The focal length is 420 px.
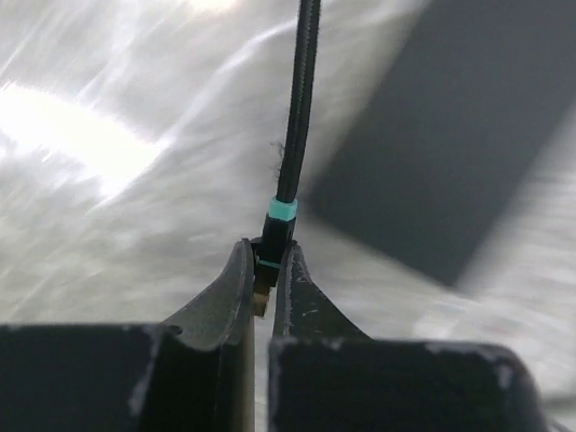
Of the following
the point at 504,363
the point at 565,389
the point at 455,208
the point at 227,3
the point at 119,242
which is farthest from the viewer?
the point at 565,389

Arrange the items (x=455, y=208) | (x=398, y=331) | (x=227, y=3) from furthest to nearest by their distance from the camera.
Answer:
(x=398, y=331), (x=455, y=208), (x=227, y=3)

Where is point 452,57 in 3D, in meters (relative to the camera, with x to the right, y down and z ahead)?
(0.080, -0.077, 0.202)

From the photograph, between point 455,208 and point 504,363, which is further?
point 455,208

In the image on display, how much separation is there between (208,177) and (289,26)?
78 millimetres

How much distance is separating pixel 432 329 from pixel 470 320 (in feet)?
0.082

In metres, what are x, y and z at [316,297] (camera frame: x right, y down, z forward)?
(0.006, 0.018, 0.095)

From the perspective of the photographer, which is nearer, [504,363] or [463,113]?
[504,363]

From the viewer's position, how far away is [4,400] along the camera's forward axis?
32 millimetres

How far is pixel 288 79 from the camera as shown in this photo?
7.54 inches

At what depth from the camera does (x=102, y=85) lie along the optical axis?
0.179 m

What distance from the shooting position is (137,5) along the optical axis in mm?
171

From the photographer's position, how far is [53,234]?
19.6cm

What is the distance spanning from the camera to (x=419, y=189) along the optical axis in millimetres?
222

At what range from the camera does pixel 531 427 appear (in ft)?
0.102

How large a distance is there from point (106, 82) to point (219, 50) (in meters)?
0.050

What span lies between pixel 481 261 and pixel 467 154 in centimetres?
6.7

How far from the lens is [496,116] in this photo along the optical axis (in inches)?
8.51

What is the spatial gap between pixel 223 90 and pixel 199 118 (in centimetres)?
1.7

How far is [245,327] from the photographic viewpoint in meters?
0.079

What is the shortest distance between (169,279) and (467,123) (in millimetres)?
171

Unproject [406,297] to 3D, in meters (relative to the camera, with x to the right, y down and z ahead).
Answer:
(0.068, 0.047, 0.244)

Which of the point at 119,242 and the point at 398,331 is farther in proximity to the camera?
the point at 398,331
